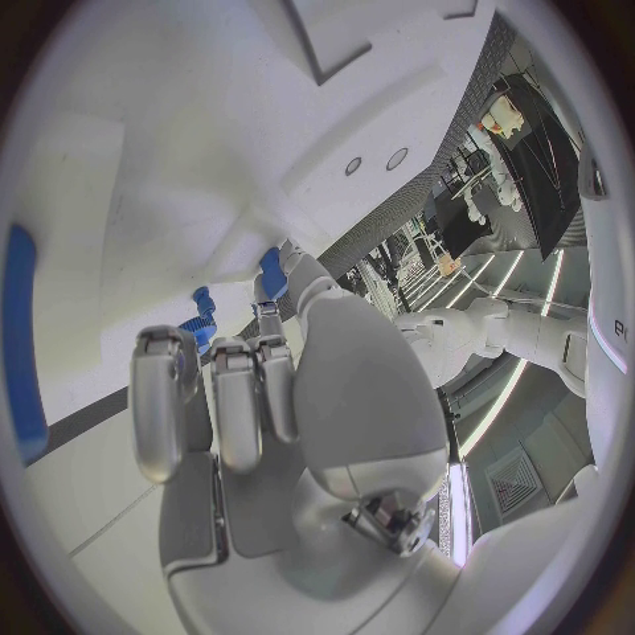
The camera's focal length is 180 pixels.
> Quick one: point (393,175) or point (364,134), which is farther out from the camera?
point (393,175)
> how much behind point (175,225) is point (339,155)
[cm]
2.3 cm
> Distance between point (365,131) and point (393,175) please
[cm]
8.3 cm
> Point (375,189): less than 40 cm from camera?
yes
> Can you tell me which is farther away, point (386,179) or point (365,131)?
point (386,179)
